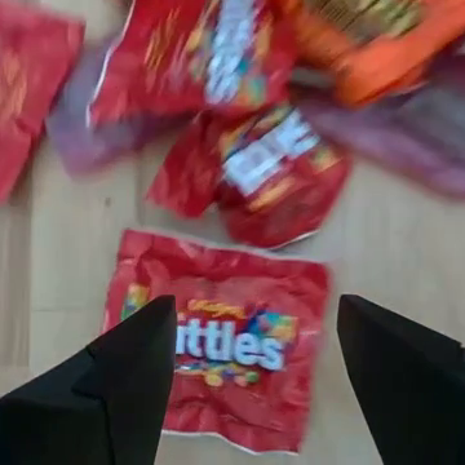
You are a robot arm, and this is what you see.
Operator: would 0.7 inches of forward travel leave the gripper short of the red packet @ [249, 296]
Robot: yes
